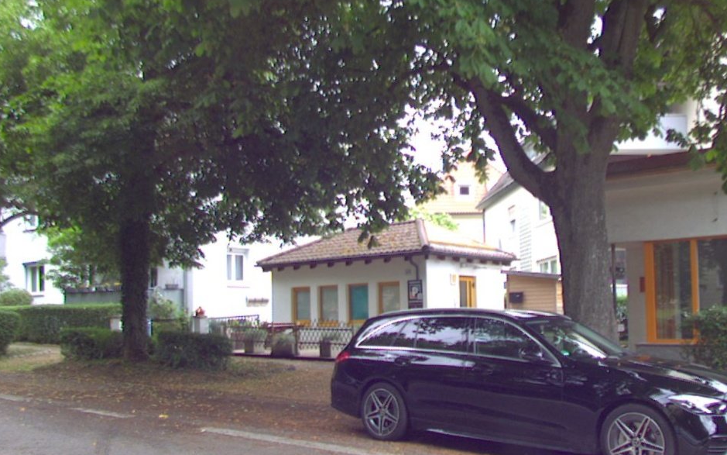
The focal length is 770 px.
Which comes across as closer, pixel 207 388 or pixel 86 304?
pixel 207 388

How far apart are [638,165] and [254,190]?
9.68 m

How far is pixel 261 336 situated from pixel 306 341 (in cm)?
272

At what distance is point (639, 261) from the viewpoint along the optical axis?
16.4 metres

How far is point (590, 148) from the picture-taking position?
8.80m

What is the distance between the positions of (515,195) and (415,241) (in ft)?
45.9

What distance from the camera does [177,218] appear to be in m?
20.0

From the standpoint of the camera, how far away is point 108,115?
12.7 meters

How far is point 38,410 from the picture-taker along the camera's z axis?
11.0 metres

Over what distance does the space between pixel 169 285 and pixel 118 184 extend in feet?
35.3

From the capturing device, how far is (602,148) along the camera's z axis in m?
9.96

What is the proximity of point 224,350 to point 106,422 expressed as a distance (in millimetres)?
5516

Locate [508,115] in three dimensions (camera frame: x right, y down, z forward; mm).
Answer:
(2074, -1531, 11104)

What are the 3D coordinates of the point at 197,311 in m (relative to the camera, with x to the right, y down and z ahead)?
(-5.80, 2.91, 27.16)

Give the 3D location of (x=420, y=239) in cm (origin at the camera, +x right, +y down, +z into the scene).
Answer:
(161, 34, 2152)

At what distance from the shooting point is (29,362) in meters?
21.5

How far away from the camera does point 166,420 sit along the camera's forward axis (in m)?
10.0

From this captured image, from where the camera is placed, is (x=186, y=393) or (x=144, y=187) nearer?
(x=186, y=393)

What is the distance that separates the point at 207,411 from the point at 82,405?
7.60 ft

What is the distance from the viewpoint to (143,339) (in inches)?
666

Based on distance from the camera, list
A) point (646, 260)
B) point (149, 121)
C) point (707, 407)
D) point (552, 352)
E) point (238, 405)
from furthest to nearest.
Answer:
1. point (646, 260)
2. point (149, 121)
3. point (238, 405)
4. point (552, 352)
5. point (707, 407)

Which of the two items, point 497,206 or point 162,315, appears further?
point 497,206

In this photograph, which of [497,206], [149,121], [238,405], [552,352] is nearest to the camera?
[552,352]
